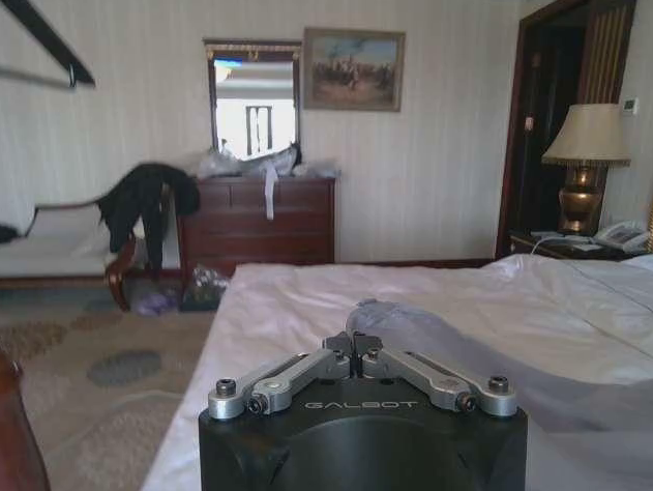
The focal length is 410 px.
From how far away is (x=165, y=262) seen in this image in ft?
11.28

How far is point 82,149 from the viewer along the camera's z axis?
128.41 inches

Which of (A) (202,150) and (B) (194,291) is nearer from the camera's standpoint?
(B) (194,291)

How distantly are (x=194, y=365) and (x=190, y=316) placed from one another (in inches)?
26.19

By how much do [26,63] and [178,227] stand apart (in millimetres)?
1729

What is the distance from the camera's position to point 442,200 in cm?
367.1

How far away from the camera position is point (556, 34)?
3237mm

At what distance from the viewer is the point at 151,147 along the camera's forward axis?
10.863 ft

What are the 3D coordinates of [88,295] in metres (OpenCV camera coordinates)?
(-1.802, 0.381, 3.065)

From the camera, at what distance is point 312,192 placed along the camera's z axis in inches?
119.46

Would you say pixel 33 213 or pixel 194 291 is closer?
pixel 194 291

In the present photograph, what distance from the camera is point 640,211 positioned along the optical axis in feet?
7.34

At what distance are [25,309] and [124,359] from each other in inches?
47.26

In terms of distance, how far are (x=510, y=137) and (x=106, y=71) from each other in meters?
3.36

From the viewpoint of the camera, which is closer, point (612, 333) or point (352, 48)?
point (612, 333)

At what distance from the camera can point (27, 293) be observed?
120.83 inches

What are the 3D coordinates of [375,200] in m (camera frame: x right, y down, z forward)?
(0.430, -0.396, 3.605)
